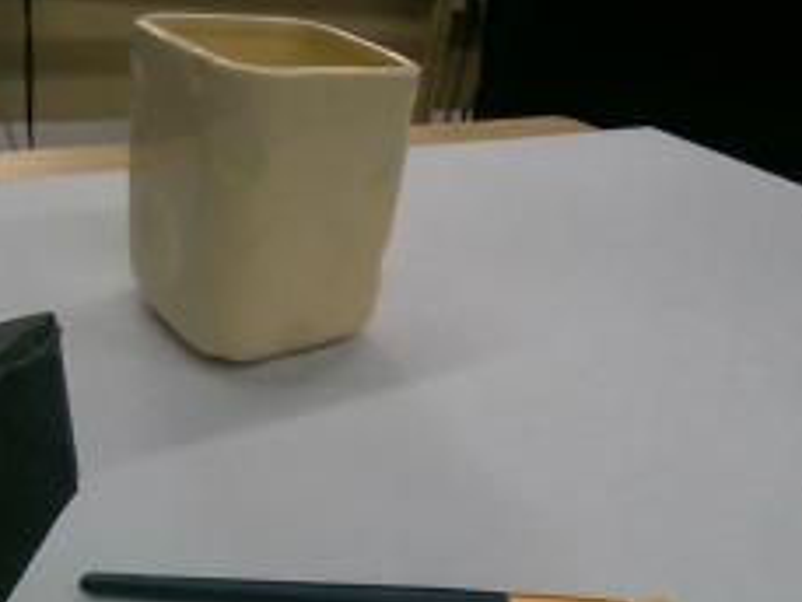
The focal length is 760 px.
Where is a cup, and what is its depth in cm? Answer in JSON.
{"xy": [271, 113], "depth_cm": 23.1}
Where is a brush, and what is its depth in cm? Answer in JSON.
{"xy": [337, 600], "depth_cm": 19.6}
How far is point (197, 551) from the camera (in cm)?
20.9
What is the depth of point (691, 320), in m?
0.39
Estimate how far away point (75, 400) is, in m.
0.26
